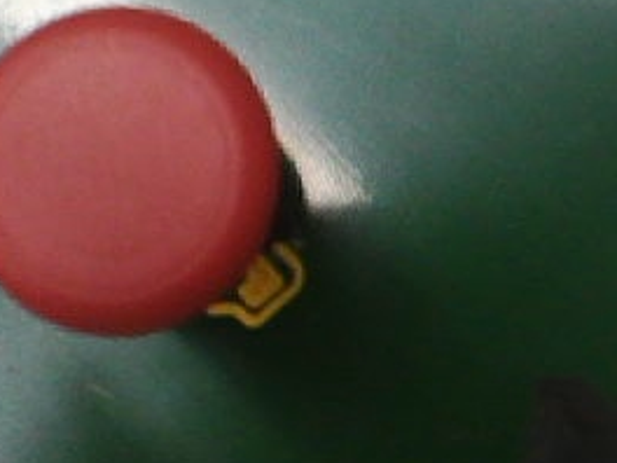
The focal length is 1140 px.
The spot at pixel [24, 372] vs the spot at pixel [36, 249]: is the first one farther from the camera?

yes

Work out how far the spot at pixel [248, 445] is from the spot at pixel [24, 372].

4.1 centimetres

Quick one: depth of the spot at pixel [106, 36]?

11.4 centimetres

